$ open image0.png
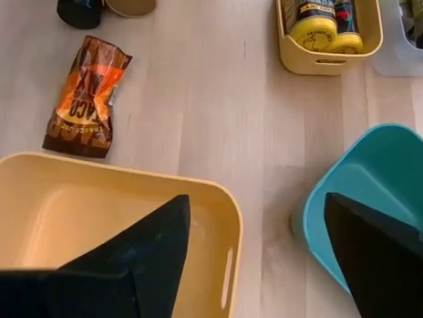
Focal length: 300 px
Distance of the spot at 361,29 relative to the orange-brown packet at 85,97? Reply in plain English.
That's roughly 31.5 cm.
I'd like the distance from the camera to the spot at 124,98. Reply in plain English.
About 33.8 cm from the camera.
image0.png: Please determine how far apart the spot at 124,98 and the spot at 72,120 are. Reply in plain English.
approx 6.0 cm
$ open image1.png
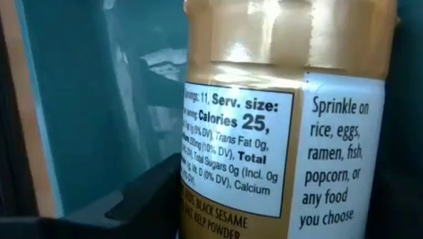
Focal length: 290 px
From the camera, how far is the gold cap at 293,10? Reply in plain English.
Its depth is about 6.1 cm.
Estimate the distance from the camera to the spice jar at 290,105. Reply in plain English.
That's 6.3 cm.
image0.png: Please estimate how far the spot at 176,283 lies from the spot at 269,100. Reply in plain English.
It comes to 29.2 cm.
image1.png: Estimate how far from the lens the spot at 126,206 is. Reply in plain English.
6.7 cm, roughly.
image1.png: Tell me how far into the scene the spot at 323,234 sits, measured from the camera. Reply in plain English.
The spot at 323,234 sits about 6.8 cm away.
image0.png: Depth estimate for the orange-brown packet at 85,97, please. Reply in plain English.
The camera is 31.4 cm from the orange-brown packet at 85,97.
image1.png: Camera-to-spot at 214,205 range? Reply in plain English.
It's about 7.3 cm away.
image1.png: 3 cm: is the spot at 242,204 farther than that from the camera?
Yes
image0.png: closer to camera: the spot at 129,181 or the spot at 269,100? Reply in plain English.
The spot at 129,181, I think.
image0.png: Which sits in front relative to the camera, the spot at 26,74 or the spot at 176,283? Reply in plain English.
The spot at 176,283 is in front.
